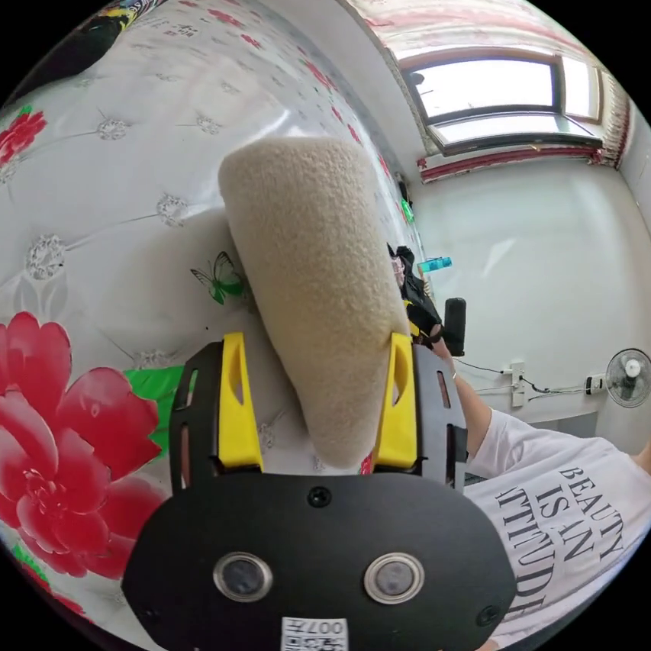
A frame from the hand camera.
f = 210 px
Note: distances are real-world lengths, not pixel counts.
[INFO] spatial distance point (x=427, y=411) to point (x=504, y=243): 192.4 cm
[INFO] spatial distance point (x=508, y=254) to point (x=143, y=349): 198.5 cm
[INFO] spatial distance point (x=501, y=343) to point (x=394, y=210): 118.7 cm
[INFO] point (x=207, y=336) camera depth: 17.1 cm
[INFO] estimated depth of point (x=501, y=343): 124.2 cm
